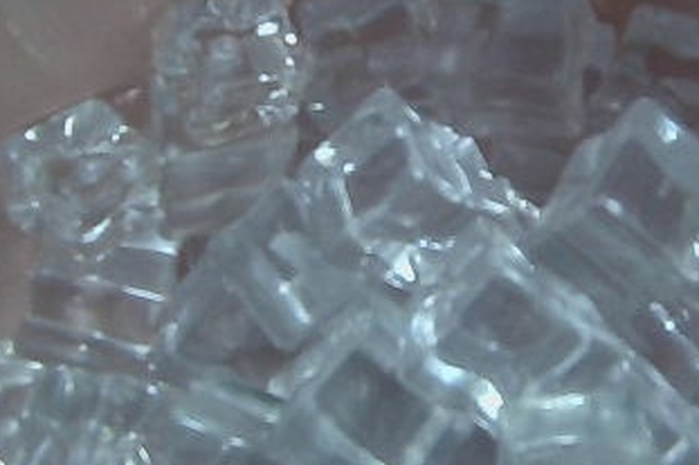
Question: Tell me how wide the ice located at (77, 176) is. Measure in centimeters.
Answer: Close to 2.5 centimeters.

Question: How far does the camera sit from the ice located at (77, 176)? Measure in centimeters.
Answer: I'd estimate 16.5 centimeters.

